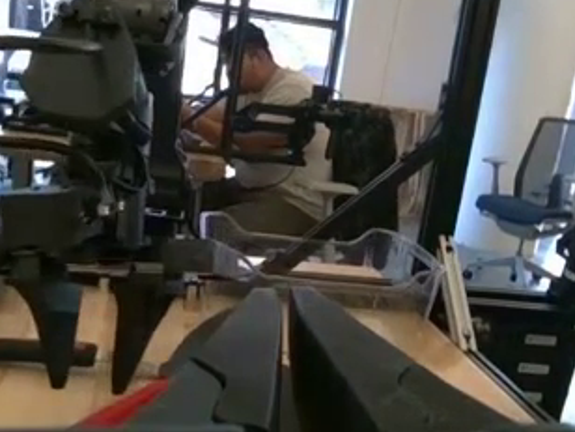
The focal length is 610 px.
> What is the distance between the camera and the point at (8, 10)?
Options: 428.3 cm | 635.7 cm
428.3 cm
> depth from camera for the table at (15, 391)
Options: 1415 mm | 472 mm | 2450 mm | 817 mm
472 mm
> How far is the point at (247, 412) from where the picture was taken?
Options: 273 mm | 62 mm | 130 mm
62 mm
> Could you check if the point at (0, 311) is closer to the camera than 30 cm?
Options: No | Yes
No
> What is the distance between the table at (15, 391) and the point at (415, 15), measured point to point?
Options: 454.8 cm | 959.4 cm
454.8 cm
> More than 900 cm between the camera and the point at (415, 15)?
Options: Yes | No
No
